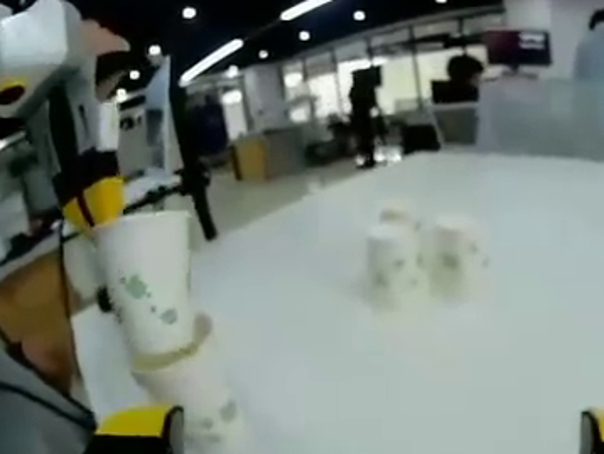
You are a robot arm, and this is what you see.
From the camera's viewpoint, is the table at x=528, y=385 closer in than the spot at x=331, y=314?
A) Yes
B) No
A)
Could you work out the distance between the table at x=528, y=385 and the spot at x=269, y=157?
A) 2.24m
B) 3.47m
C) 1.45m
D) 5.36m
D)
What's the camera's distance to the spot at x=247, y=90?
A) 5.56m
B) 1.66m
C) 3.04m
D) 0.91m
A)
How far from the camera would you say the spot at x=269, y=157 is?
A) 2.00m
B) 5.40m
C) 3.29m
B)
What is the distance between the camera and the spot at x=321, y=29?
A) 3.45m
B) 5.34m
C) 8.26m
B)
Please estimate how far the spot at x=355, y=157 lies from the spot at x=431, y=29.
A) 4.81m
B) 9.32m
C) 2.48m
C)
